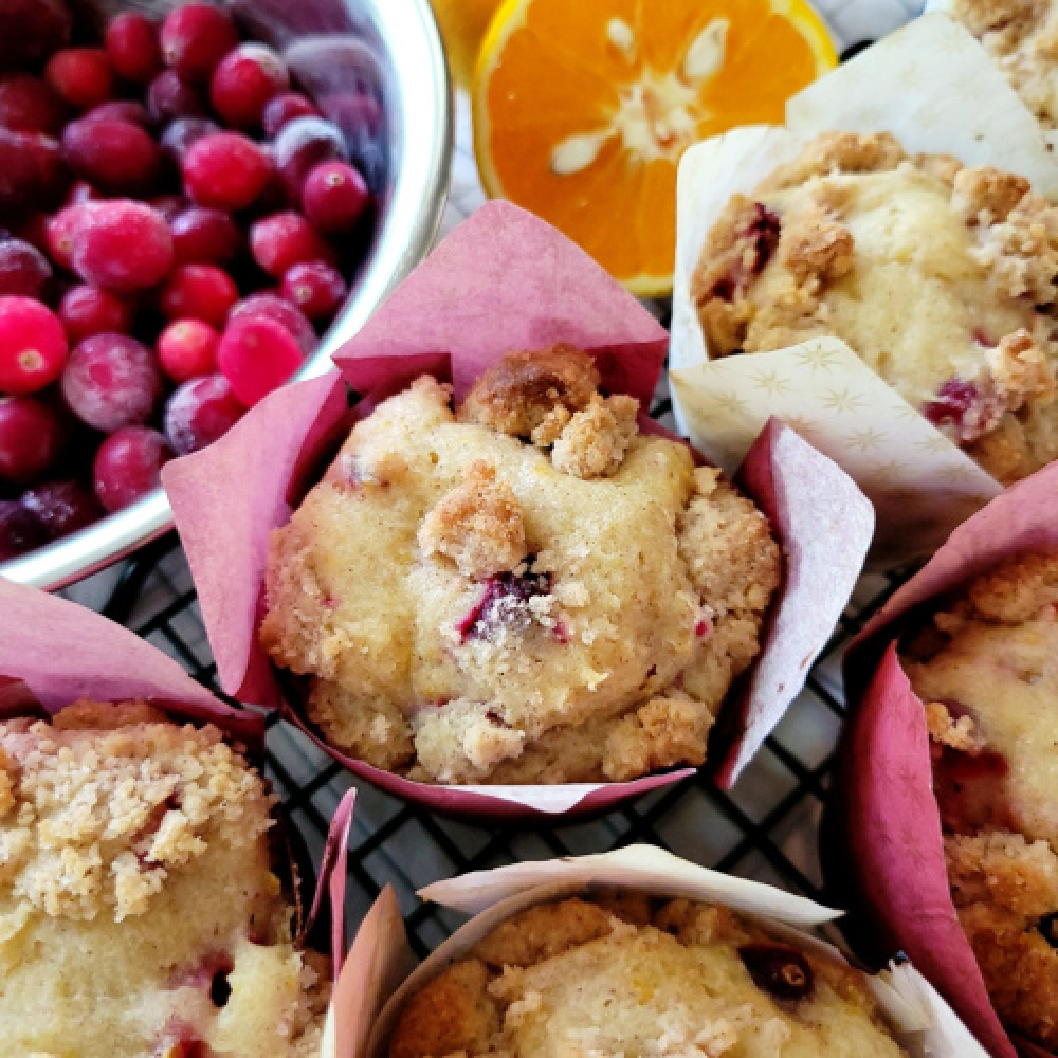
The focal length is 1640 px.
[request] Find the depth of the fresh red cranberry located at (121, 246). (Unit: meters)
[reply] The depth is 0.271 meters.
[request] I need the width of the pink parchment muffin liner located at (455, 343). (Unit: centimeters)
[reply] Something like 10.0 centimeters.
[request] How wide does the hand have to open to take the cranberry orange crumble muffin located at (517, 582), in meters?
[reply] Looks like 0.069 meters.
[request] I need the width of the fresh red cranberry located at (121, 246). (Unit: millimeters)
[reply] roughly 15 millimeters
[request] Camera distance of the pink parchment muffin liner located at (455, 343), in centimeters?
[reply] It's roughly 24.4 centimeters from the lens.
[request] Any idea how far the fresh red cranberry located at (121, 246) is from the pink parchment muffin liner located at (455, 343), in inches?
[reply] 2.6 inches or so.
